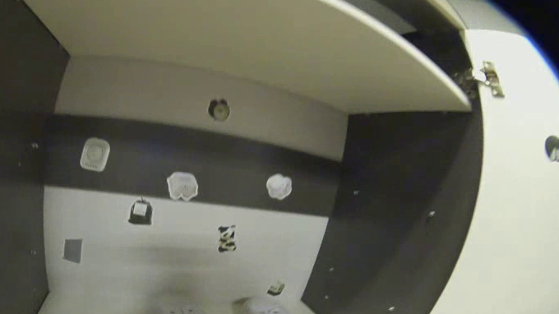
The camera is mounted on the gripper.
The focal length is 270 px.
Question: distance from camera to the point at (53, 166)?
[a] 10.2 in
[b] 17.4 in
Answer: a

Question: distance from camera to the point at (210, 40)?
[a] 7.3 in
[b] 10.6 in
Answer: b

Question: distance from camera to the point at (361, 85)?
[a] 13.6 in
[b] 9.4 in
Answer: a

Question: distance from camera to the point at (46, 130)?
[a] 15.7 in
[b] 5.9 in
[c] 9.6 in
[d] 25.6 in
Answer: c

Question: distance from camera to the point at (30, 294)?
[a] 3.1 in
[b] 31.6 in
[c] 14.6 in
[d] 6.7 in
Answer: d

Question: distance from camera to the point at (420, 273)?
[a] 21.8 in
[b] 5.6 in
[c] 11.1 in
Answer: c

